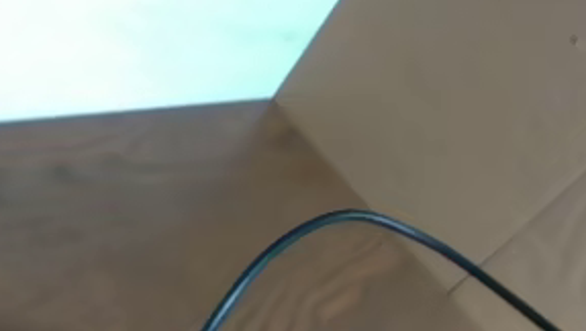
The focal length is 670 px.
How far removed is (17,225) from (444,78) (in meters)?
0.585

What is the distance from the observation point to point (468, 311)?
3.098 ft

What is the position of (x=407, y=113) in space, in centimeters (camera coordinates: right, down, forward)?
(16.0, -7.3, 95.4)

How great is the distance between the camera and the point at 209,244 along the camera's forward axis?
0.734m

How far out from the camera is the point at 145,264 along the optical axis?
653mm

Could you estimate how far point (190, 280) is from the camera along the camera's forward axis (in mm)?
673

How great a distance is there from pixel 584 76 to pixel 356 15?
0.322 meters

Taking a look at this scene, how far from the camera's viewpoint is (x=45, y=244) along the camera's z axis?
0.598 m

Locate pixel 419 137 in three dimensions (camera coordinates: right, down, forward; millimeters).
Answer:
(176, -38, 950)

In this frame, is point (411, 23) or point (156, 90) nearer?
point (156, 90)

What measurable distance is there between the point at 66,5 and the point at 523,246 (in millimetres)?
636

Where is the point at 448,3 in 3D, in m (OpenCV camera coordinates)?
(0.203, -0.213, 0.900)

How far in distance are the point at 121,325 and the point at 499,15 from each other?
60.4 cm

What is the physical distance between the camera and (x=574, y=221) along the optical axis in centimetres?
85.0

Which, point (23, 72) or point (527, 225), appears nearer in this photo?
point (23, 72)

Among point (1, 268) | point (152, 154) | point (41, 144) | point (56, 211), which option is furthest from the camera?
point (152, 154)

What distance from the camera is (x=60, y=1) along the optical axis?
61.7cm

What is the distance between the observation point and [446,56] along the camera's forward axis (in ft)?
2.989

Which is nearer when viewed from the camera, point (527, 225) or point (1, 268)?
point (1, 268)

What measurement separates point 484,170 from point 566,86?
0.481 ft

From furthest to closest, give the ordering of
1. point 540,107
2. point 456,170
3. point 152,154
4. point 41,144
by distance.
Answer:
point 456,170 > point 540,107 > point 152,154 > point 41,144

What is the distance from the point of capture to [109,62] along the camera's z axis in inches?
28.82

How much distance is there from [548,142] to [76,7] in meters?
0.585
